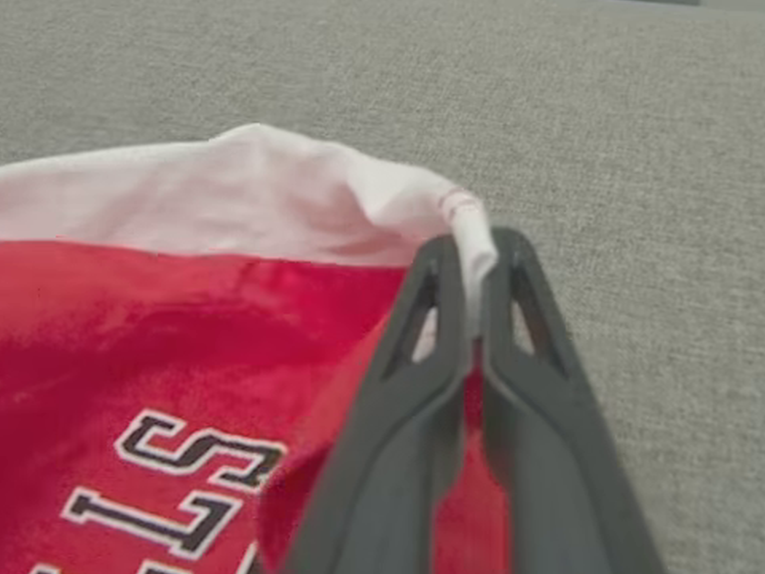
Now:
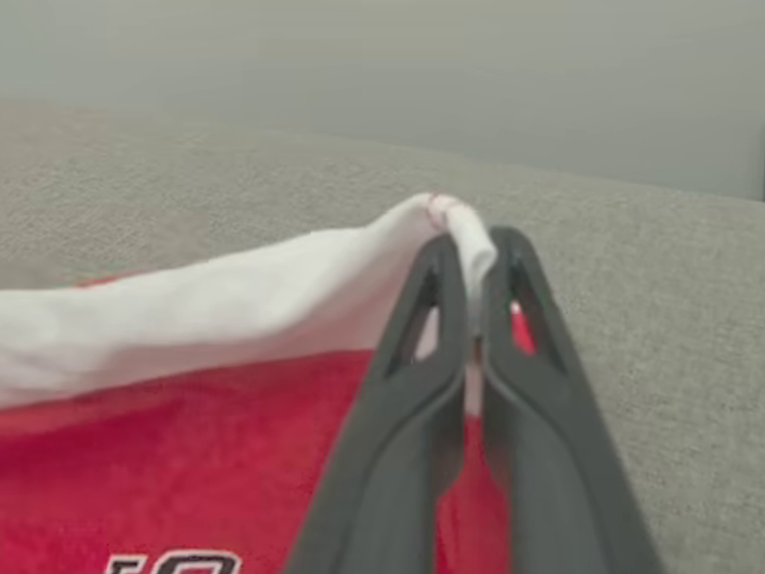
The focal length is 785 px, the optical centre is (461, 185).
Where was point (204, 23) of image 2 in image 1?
out of view
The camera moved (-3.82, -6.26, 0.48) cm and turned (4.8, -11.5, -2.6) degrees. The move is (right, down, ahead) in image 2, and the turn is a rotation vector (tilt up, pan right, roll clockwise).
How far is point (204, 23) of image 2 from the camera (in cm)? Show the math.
Match in image 1: out of view, so can't triangulate
Depth by eye ≈ 73.8 cm
